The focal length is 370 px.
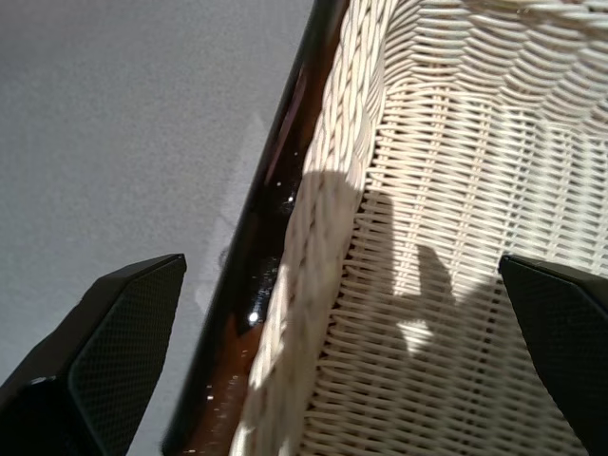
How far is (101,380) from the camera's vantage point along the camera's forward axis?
7.0 centimetres

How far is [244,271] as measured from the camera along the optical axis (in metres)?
0.20

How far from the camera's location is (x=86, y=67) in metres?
0.54

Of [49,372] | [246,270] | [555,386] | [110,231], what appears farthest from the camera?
[110,231]

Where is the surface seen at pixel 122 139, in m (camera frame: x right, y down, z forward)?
(-0.252, -0.130, 0.521)

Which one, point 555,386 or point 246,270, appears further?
point 246,270

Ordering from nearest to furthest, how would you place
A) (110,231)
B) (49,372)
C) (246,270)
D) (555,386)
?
(49,372) < (555,386) < (246,270) < (110,231)

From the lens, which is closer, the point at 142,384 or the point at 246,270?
the point at 142,384

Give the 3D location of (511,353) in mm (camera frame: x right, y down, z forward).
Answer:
(102, 60, 179)

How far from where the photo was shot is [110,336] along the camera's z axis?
0.07 metres

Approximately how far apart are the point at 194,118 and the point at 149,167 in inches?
3.63

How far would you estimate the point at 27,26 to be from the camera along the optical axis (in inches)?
21.80

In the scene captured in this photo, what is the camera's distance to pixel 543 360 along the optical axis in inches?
3.42

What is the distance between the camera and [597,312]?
0.233ft

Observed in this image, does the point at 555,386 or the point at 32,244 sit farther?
the point at 32,244

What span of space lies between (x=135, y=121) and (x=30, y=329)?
1.046ft

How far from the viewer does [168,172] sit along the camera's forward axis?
511 mm

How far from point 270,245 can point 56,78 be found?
53.8 cm

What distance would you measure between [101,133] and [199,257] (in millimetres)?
228

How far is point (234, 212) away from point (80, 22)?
1.231 ft

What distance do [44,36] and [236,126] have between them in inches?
13.03

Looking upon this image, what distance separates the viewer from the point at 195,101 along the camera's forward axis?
519mm

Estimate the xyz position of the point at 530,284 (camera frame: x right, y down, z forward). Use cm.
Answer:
(5.7, 1.3, 9.2)
